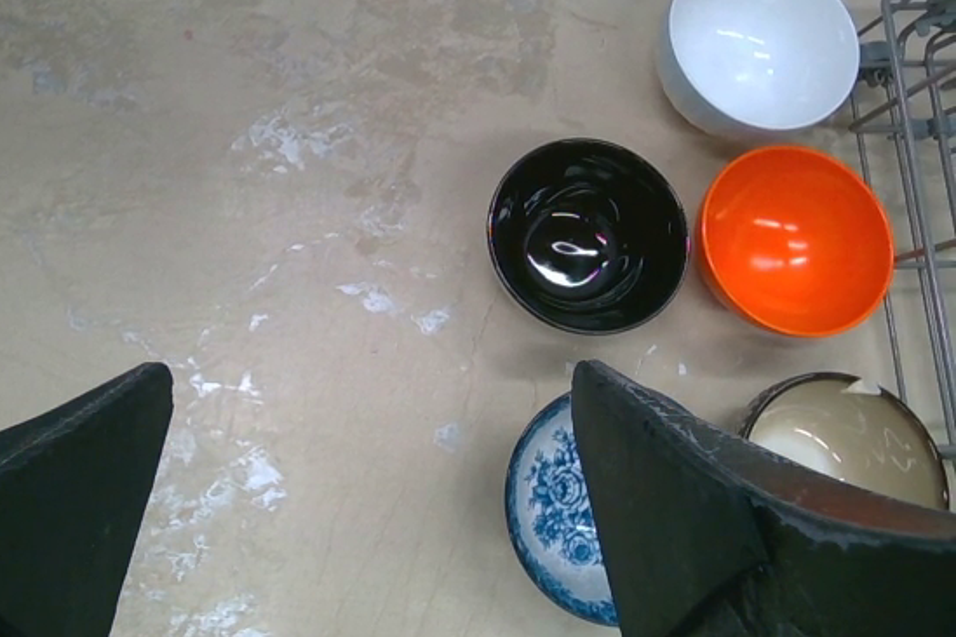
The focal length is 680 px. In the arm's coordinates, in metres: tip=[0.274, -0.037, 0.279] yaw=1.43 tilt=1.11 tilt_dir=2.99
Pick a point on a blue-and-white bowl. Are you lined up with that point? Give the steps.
Blue-and-white bowl: at (551, 526)
Going straight down, the gripper lands at: (371, 428)
Error right in the picture ≈ 0.100 m
Error up in the picture ≈ -0.052 m
Picture right, in the arm's axes = (cos(yaw), sin(yaw)) = (cos(1.43), sin(1.43)) = (0.140, 0.990)
Picture up, in the arm's axes = (-sin(yaw), cos(yaw)) = (-0.990, 0.140)
Move = error right × picture right + error up × picture up = 0.100 × (0.140, 0.990) + (-0.052) × (-0.990, 0.140) = (0.065, 0.092) m
New position = tip + move = (0.274, -0.037) + (0.065, 0.092) = (0.339, 0.055) m
Length of the move = √(0.065² + 0.092²) = 0.113 m
Lined up (within 0.02 m)? 0.113 ≥ 0.02, so no
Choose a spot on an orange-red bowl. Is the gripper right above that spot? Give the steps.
Orange-red bowl: at (794, 241)
Going straight down, the gripper lands at: (371, 428)
Error right in the picture ≈ 0.257 m
Error up in the picture ≈ 0.111 m
Picture right, in the arm's axes = (cos(yaw), sin(yaw)) = (cos(1.43), sin(1.43)) = (0.140, 0.990)
Picture up, in the arm's axes = (-sin(yaw), cos(yaw)) = (-0.990, 0.140)
Move = error right × picture right + error up × picture up = 0.257 × (0.140, 0.990) + 0.111 × (-0.990, 0.140) = (-0.074, 0.270) m
New position = tip + move = (0.274, -0.037) + (-0.074, 0.270) = (0.200, 0.233) m
Length of the move = √((-0.074)² + 0.270²) = 0.280 m
Lined up (within 0.02 m)? 0.280 ≥ 0.02, so no
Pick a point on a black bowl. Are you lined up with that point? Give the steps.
Black bowl: at (585, 223)
Going straight down, the gripper lands at: (371, 428)
Error right in the picture ≈ 0.128 m
Error up in the picture ≈ 0.120 m
Picture right, in the arm's axes = (cos(yaw), sin(yaw)) = (cos(1.43), sin(1.43)) = (0.140, 0.990)
Picture up, in the arm's axes = (-sin(yaw), cos(yaw)) = (-0.990, 0.140)
Move = error right × picture right + error up × picture up = 0.128 × (0.140, 0.990) + 0.120 × (-0.990, 0.140) = (-0.101, 0.144) m
New position = tip + move = (0.274, -0.037) + (-0.101, 0.144) = (0.173, 0.107) m
Length of the move = √((-0.101)² + 0.144²) = 0.176 m
Lined up (within 0.02 m)? 0.176 ≥ 0.02, so no
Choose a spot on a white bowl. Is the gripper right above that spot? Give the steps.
White bowl: at (760, 44)
Going straight down, the gripper lands at: (371, 428)
Error right in the picture ≈ 0.248 m
Error up in the picture ≈ 0.241 m
Picture right, in the arm's axes = (cos(yaw), sin(yaw)) = (cos(1.43), sin(1.43)) = (0.140, 0.990)
Picture up, in the arm's axes = (-sin(yaw), cos(yaw)) = (-0.990, 0.140)
Move = error right × picture right + error up × picture up = 0.248 × (0.140, 0.990) + 0.241 × (-0.990, 0.140) = (-0.204, 0.279) m
New position = tip + move = (0.274, -0.037) + (-0.204, 0.279) = (0.070, 0.242) m
Length of the move = √((-0.204)² + 0.279²) = 0.346 m
Lined up (within 0.02 m)? 0.346 ≥ 0.02, so no
